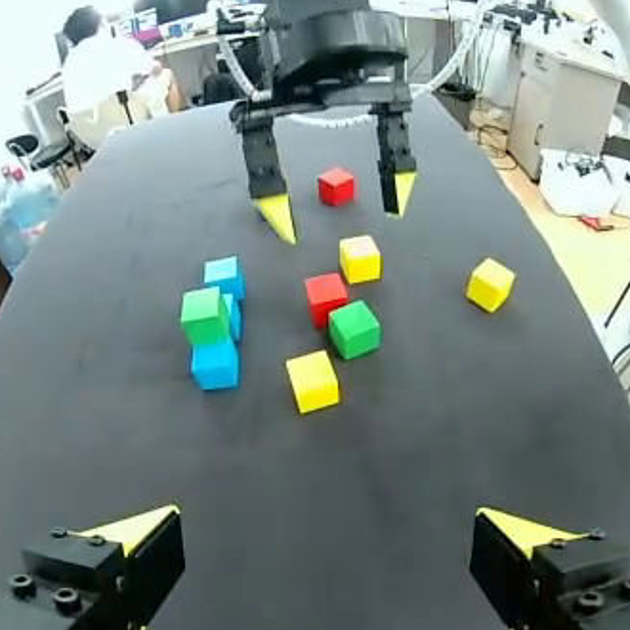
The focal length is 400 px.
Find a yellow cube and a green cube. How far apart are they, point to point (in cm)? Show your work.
Yellow cube: at (314, 378), depth ≈ 28.5 cm
Green cube: at (352, 325), depth ≈ 30.8 cm
Gap across the image ≈ 5.0 cm
Depth gap = 30.8 - 28.5 = 2.3 cm
Total distance = sqrt(gap across the image^2 + depth gap^2) = sqrt(5.0^2 + 2.3^2) = 5.5 cm
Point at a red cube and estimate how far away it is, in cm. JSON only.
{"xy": [327, 291], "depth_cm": 32.8}
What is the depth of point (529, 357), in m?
0.314
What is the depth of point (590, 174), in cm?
148.6
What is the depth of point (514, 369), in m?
0.310
